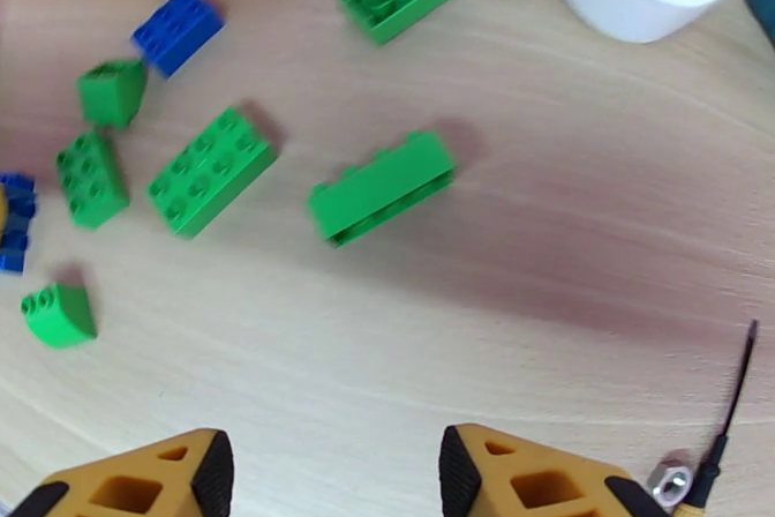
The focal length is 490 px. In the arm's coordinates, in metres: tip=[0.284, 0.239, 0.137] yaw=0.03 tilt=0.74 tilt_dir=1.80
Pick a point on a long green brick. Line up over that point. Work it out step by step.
Long green brick: at (382, 188)
Going straight down, the gripper lands at: (382, 384)
Error right in the picture: about 0.004 m
Error up in the picture: about 0.084 m
Picture right, in the arm's axes = (cos(yaw), sin(yaw)) = (cos(0.03), sin(0.03)) = (1.000, 0.030)
Picture up, in the arm's axes = (-sin(yaw), cos(yaw)) = (-0.030, 1.000)
Move = error right * picture right + error up * picture up = 0.004 * (1.000, 0.030) + 0.084 * (-0.030, 1.000) = (0.001, 0.084) m
Target = tip + move = (0.284, 0.239) + (0.001, 0.084) = (0.285, 0.323) m
Distance to move = sqrt(0.001^2 + 0.084^2) = 0.084 m
Lined up before moving (within 0.02 m)? 0.084 >= 0.02, so no
